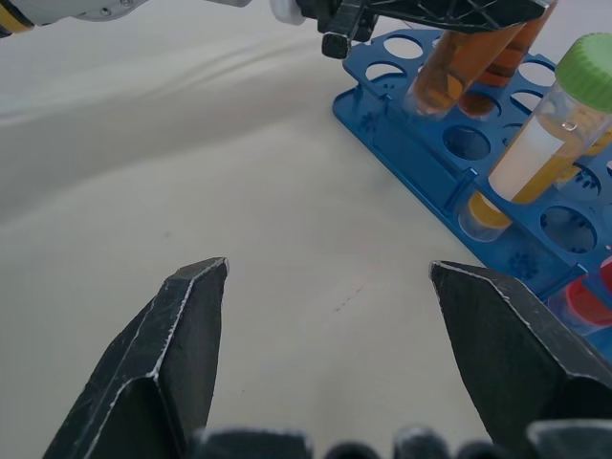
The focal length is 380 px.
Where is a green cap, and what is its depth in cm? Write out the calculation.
Position in the image: (583, 72)
Endpoints: (583, 36), (583, 103)
Apparent size = 103 - 36 = 67 px
Real size ≈ 2.6 cm
Depth = focal length × real size / apparent size = 380 × 2.6 / 67 = 14.7 cm
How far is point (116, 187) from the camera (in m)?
0.245
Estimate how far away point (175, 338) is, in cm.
6.4
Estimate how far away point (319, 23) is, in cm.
20.4
